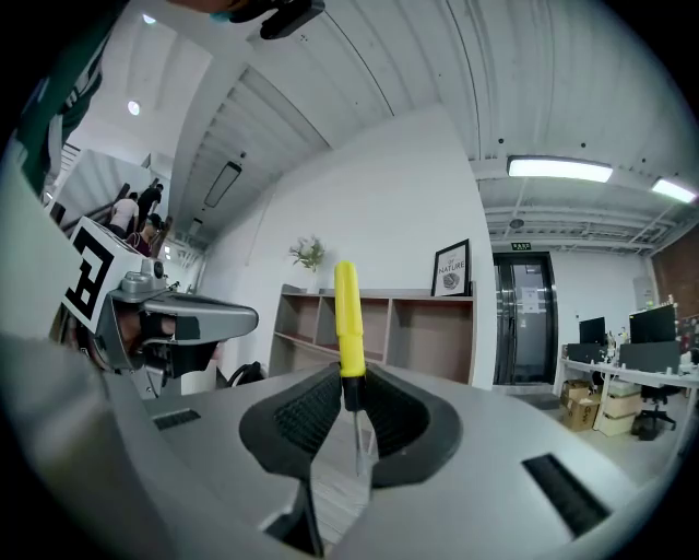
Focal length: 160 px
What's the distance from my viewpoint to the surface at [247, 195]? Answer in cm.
Approximately 229.2cm
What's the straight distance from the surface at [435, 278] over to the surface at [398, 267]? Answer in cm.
Approximately 17.6cm
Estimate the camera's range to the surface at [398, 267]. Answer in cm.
Approximately 71.4cm
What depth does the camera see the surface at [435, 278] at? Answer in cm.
Approximately 59.0cm
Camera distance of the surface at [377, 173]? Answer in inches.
Approximately 37.5in
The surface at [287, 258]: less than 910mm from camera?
No
